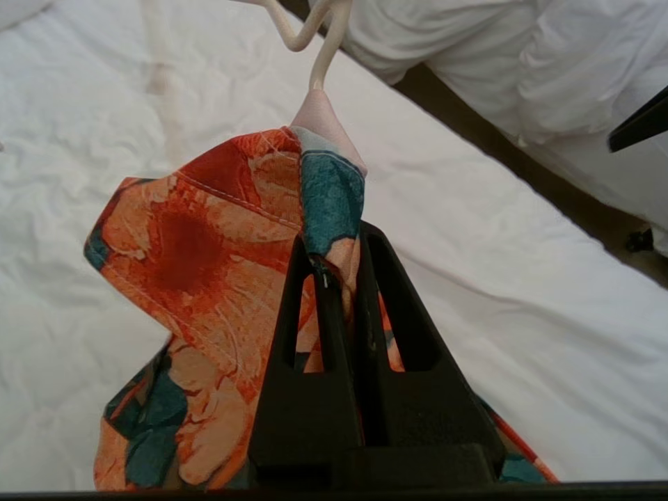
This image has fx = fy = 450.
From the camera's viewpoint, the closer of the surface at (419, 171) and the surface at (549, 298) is the surface at (549, 298).
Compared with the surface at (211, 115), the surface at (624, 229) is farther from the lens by 60.5 cm.
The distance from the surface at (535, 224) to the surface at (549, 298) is 10.4 cm.
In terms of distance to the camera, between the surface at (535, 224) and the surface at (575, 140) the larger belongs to the surface at (575, 140).
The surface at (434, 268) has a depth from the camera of 55.5 cm.
